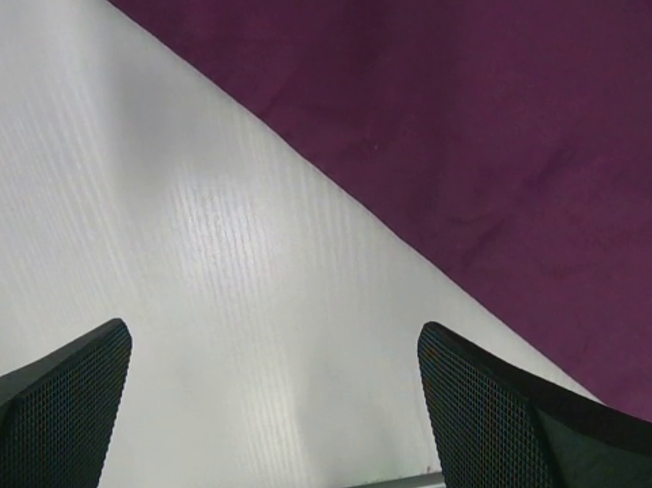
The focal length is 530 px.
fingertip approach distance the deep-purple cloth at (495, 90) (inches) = 4.7
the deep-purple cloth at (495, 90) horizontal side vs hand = right
